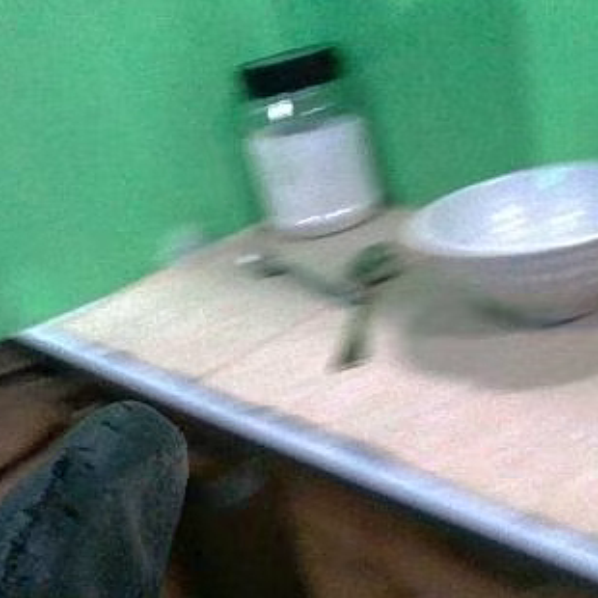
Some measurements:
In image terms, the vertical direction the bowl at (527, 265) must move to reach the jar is up.
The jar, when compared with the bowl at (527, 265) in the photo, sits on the left.
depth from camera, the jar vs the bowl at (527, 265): farther
